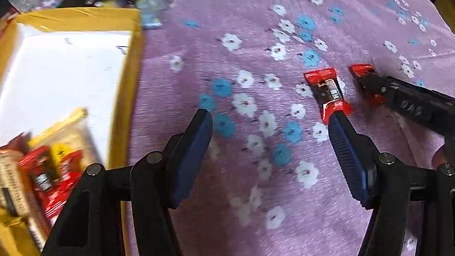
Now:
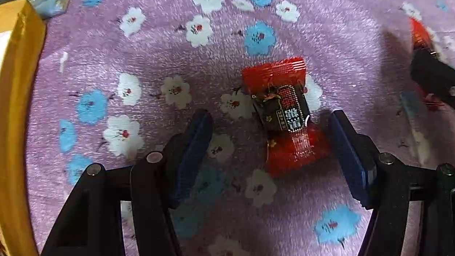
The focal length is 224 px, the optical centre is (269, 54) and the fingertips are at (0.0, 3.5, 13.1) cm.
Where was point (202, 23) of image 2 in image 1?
[280, 48]
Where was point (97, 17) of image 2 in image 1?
[202, 36]
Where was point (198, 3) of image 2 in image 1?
[277, 36]
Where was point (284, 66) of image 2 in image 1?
[327, 71]
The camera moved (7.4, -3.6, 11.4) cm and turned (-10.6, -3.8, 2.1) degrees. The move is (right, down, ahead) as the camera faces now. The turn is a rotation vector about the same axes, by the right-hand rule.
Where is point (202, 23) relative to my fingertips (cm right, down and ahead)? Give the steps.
In image 1: (280, 48)
Lens distortion: small
Corrected for the turn = (280, 48) rotated by (10.6, 3.8, -2.1) degrees = (294, 5)
Parallax in x = 294 - 202 = 92 px
Pixels from centre = 294 - 269 = 25 px
Depth = (focal length * move right - pixels from centre * move ahead) / parallax = (224 * 7.4 - 25 * 11.4) / 92 = (1657.6 - 285) / 92 = 1372.6 / 92 = 14.9 cm
Right of the camera: about -4.7 cm
Down from the camera: about -2.1 cm
From the fingertips = (right, down, depth) - fingertips = (-4.7, -2.1, 14.9) - (0.0, 3.5, 13.1) = (-4.7, -5.6, 1.8) cm
If I closed now, would that point be between the fingertips? no
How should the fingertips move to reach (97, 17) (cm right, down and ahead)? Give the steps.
In image 1: (202, 36)
Lens distortion: too large to triangulate
Depth: about 14.2 cm
Right of the camera: about -14.1 cm
Down from the camera: about -3.0 cm
From the fingertips = (right, down, depth) - fingertips = (-14.1, -3.0, 14.2) - (0.0, 3.5, 13.1) = (-14.1, -6.5, 1.1) cm
If I closed now, would that point be between the fingertips? no
